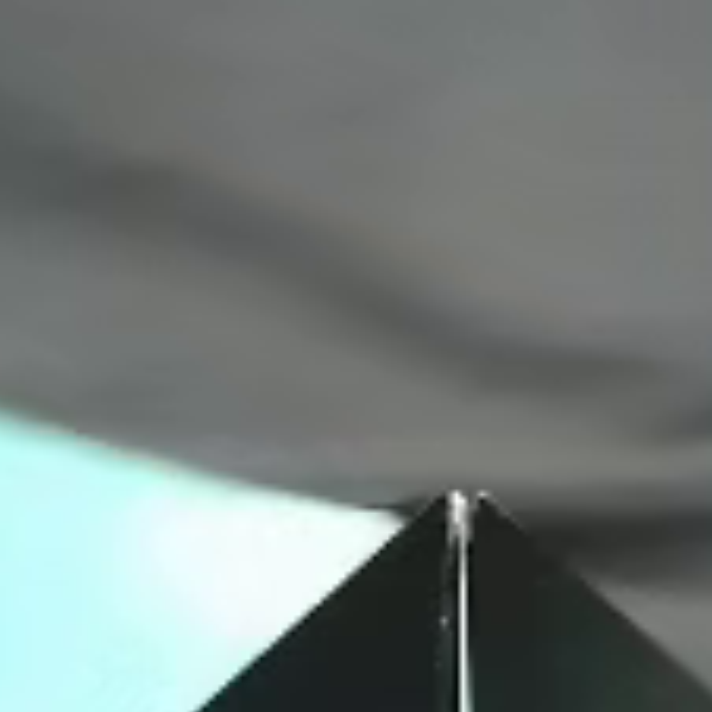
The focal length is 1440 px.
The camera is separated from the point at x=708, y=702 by 0.113 metres.
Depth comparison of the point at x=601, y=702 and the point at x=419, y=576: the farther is the point at x=419, y=576.
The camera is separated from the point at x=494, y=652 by 0.132 metres.
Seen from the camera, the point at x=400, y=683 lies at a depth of 0.118 metres.
